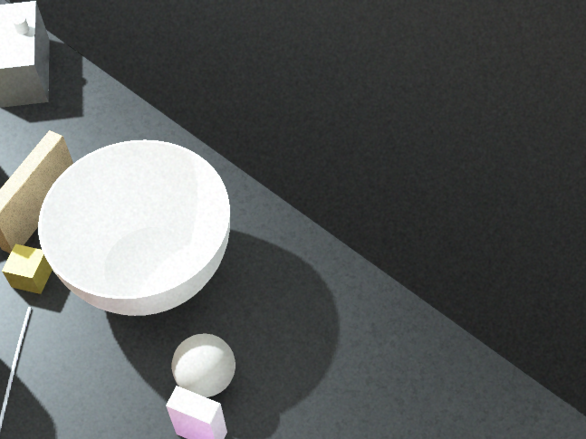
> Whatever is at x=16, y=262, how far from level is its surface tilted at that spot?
About 0 deg
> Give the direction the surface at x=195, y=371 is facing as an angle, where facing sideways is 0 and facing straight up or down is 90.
About 53 deg
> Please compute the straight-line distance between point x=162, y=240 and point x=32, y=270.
About 130 mm
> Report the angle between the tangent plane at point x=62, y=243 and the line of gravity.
About 22 deg
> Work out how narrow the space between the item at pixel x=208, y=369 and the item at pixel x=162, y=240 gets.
About 31 mm
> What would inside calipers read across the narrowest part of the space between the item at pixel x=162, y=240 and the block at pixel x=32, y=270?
About 25 mm
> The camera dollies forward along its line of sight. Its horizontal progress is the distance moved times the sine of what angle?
About 34 deg
